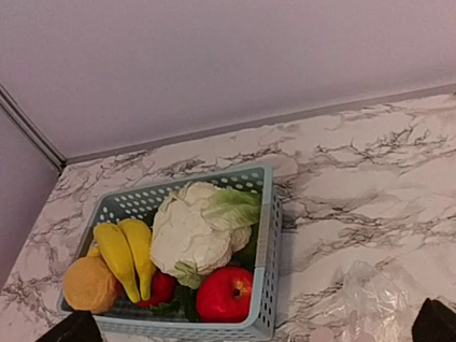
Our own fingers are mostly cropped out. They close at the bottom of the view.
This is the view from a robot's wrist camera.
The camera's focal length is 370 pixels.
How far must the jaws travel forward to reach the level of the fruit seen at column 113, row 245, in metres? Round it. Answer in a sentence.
To be level with the fruit seen at column 113, row 245, the gripper must still advance 0.26 m.
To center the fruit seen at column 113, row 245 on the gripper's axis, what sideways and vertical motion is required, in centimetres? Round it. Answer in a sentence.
The sideways and vertical offset from the gripper's axis to the fruit seen at column 113, row 245 is 16 cm left and 20 cm down.
